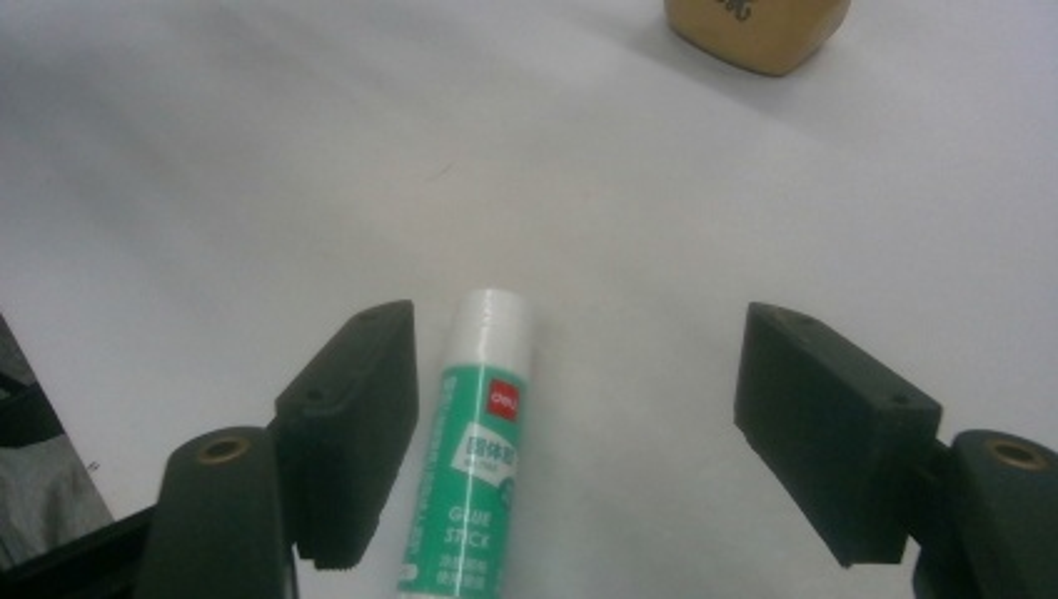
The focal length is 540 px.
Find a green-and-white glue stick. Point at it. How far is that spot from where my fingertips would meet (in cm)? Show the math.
Where the fingertips would meet: pixel (570, 341), depth ≈ 11.2 cm
Green-and-white glue stick: pixel (457, 540), depth ≈ 12.5 cm
Ahead = object depth − fingertip depth = 12.5 − 11.2 = 1.3 cm
Right of the fingertips ≈ -2.5 cm
Down from the fingertips ≈ 4.7 cm
Distance = √(ahead² + right² + down²) = √(1.3² + (-2.5)² + 4.7²) = 5.5 cm
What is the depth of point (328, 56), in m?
0.27
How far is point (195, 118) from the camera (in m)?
0.24
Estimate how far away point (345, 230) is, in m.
0.21
